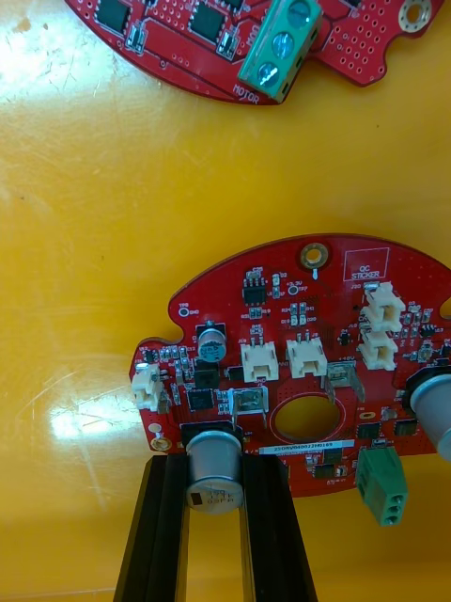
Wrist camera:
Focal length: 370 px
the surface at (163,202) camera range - 90 millimetres
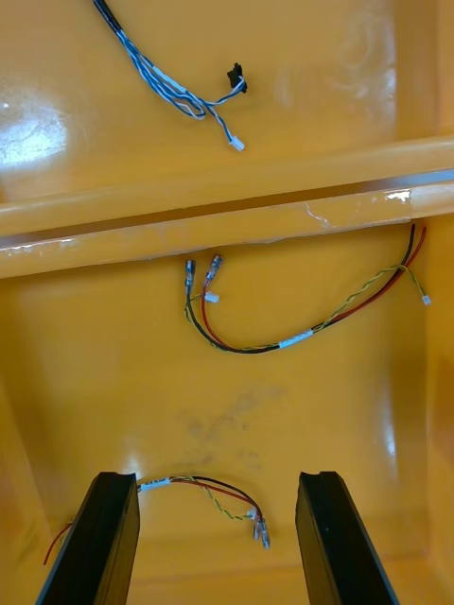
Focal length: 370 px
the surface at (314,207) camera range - 170 millimetres
